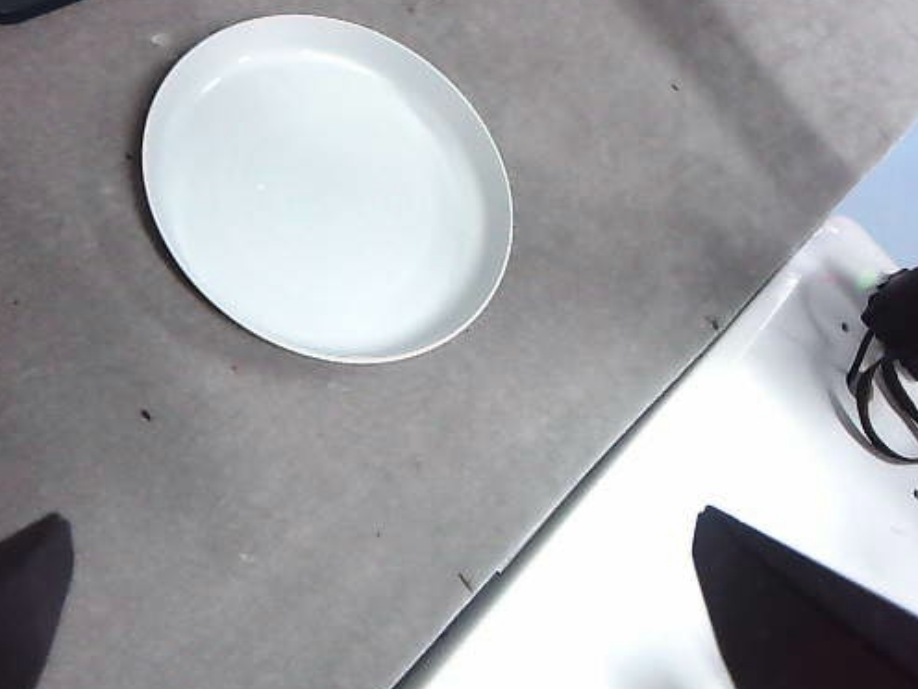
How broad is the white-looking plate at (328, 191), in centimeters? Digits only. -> 19.0
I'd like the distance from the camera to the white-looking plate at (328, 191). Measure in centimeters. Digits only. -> 42.3
